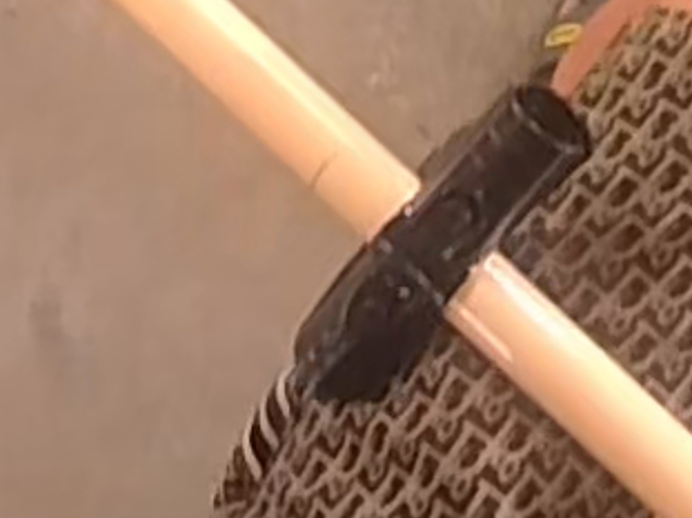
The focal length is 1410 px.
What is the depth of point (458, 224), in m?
0.458
